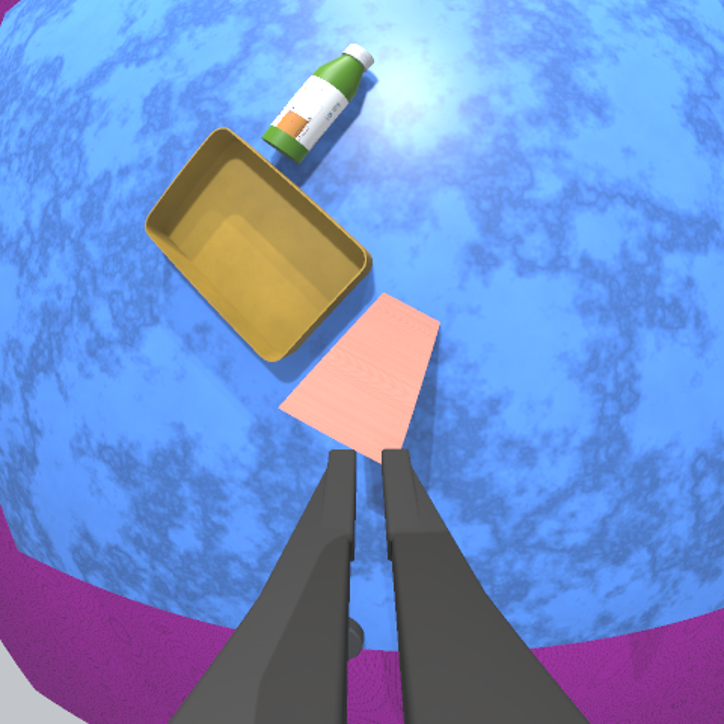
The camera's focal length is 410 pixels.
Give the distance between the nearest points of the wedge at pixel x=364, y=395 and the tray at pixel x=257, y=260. 2.3 centimeters
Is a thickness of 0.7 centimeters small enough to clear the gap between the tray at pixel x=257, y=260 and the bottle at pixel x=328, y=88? yes
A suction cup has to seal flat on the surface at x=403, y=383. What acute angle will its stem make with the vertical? 75 degrees
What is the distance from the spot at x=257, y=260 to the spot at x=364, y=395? 23.1 centimeters
